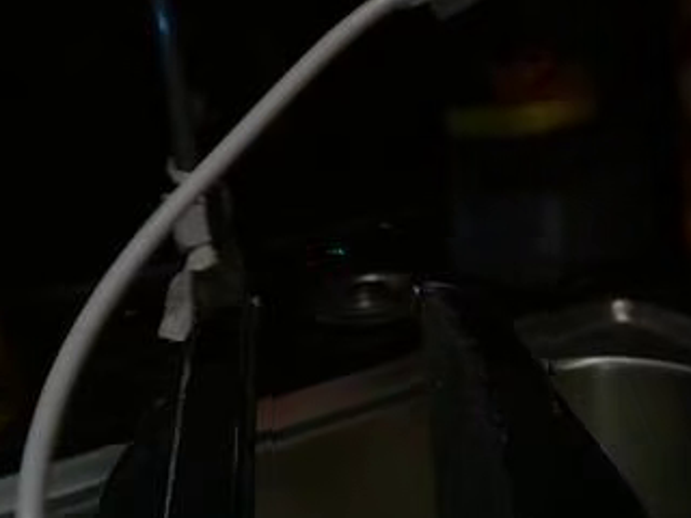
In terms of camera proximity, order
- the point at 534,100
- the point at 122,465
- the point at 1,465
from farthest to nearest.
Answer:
the point at 534,100, the point at 1,465, the point at 122,465

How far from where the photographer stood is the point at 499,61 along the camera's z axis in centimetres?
59.5

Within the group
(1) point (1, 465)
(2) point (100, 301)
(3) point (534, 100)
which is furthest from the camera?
(3) point (534, 100)

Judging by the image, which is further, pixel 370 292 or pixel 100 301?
pixel 370 292

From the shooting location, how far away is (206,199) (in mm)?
515

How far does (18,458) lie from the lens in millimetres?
486

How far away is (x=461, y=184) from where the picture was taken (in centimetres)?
62.7

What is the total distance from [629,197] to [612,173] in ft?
0.08

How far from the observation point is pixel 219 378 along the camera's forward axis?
83 mm

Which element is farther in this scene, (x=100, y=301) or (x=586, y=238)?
(x=586, y=238)

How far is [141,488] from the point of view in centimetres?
7.2

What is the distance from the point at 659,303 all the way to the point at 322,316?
216mm

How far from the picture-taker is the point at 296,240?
62.1 cm

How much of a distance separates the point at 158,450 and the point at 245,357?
0.58 inches

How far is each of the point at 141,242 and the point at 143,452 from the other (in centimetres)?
33.9

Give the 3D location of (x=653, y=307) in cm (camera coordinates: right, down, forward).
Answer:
(19.7, 2.9, 58.3)

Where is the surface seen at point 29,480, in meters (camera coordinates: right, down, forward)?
(-0.123, 0.086, 0.339)

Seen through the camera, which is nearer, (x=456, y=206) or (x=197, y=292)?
(x=197, y=292)

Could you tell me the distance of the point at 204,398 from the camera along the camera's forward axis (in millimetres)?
81

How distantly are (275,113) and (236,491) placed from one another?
0.37 metres

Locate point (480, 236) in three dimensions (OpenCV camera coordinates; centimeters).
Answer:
(9.4, -1.8, 62.6)

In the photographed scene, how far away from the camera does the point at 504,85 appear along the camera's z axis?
59.1cm

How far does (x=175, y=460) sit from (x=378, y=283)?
0.54 m
